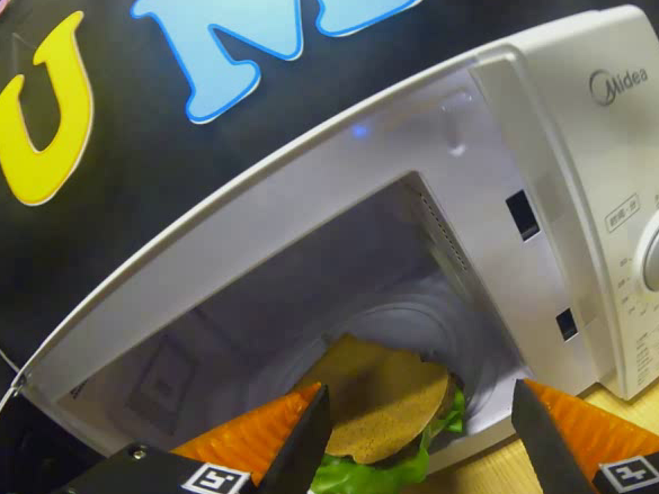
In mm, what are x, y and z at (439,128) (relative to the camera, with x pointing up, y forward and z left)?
(44, 108, -33)

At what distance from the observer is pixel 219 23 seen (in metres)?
0.399

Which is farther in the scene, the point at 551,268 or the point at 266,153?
the point at 266,153

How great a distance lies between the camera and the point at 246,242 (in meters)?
0.121

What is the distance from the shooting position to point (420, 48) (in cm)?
40.2

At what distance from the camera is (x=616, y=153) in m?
0.091

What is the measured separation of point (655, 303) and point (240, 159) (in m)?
0.477

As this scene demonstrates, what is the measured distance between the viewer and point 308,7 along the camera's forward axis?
1.269 feet

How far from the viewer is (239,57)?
1.380 feet

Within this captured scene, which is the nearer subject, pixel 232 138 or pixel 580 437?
pixel 580 437

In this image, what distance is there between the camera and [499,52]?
90 mm

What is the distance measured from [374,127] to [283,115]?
1.255ft

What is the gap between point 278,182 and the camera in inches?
4.45

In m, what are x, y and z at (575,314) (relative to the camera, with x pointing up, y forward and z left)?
(-0.037, 0.138, -0.110)

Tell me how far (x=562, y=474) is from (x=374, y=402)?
0.128m

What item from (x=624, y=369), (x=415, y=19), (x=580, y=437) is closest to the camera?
(x=580, y=437)

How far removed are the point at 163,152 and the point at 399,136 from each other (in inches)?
18.36

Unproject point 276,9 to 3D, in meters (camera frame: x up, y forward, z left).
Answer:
(0.352, 0.389, 0.095)

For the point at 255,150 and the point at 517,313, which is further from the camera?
the point at 255,150

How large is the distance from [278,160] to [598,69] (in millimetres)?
107

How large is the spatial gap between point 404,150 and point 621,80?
3.16 inches

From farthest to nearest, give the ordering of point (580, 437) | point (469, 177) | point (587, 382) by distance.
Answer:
1. point (587, 382)
2. point (469, 177)
3. point (580, 437)

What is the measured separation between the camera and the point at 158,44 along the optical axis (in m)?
0.414
